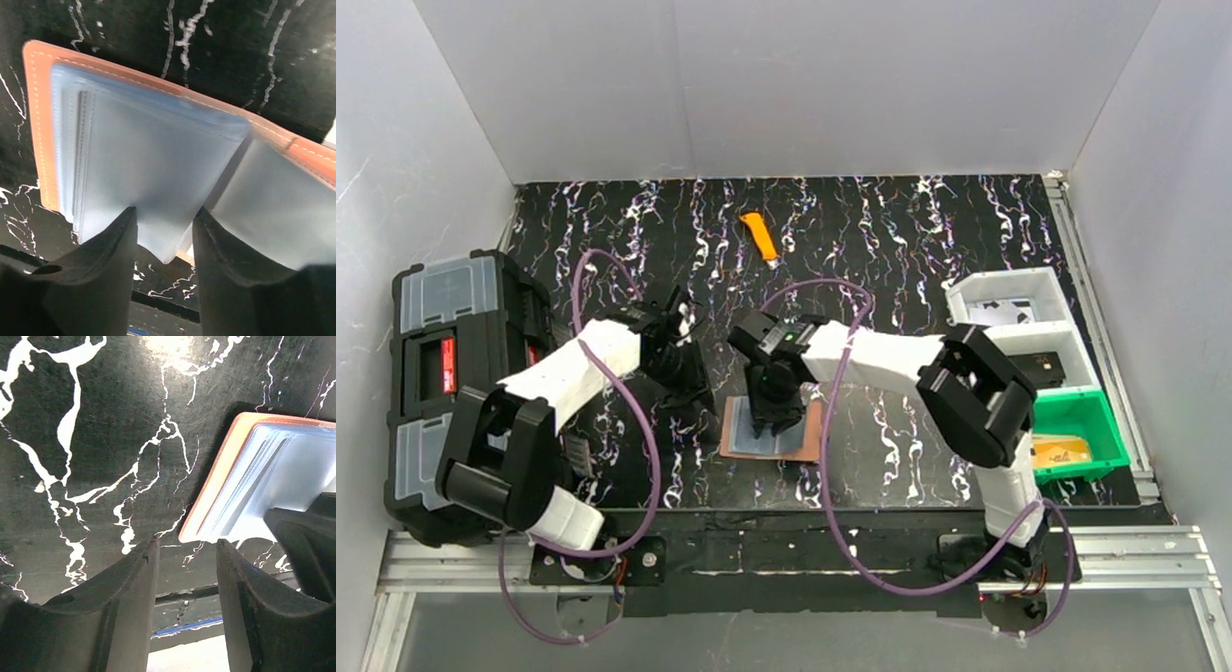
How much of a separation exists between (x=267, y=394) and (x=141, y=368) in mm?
66

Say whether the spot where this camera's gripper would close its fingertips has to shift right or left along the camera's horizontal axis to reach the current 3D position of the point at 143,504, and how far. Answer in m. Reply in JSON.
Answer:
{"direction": "left", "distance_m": 0.024}

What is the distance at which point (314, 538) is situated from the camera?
0.541 ft

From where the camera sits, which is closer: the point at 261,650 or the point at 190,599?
the point at 261,650

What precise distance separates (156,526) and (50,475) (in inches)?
3.03

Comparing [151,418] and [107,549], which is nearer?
[151,418]

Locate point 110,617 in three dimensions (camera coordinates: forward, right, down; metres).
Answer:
(0.064, -0.012, 0.024)

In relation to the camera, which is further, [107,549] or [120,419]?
[107,549]

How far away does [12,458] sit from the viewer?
0.141m

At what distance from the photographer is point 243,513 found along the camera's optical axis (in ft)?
0.676

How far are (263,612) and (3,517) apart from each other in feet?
0.492

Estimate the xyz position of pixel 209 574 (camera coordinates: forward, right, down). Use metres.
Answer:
(0.276, 0.039, 0.065)

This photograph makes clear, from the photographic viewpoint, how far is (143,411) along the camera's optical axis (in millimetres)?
140

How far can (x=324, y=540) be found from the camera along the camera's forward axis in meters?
0.156

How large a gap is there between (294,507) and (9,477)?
180 mm

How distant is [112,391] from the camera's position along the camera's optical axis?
0.130 meters

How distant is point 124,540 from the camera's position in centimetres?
20.6

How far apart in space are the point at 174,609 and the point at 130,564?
0.230 metres

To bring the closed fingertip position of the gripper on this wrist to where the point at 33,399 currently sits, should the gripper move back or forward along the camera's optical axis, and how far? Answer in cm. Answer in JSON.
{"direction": "back", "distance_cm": 2.5}

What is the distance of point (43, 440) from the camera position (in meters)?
0.138

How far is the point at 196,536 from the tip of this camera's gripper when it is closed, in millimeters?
69

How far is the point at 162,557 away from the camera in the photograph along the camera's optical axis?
23.3 centimetres

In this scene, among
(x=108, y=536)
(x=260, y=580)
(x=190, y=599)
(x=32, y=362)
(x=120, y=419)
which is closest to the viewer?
(x=260, y=580)

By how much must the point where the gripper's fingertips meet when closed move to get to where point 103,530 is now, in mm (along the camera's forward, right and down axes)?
(44, -49, -2)

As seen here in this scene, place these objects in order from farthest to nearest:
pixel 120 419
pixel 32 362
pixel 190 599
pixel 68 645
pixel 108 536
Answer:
pixel 190 599 → pixel 108 536 → pixel 120 419 → pixel 32 362 → pixel 68 645

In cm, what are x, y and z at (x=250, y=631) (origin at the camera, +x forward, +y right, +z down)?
(6.5, 1.8, 2.8)

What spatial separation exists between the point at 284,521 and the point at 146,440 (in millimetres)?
100
